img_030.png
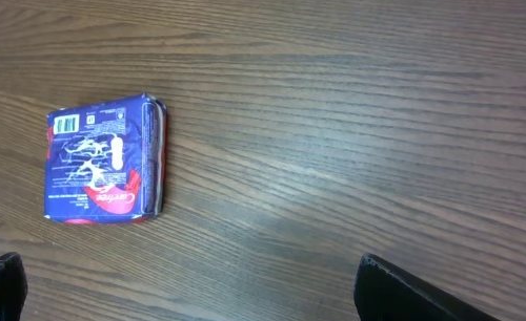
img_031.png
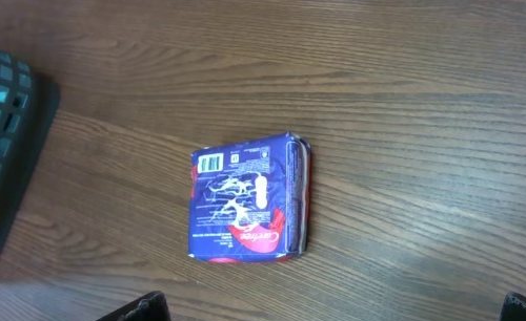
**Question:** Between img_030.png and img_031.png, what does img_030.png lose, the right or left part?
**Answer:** left

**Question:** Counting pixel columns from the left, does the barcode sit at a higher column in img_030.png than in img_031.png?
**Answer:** no

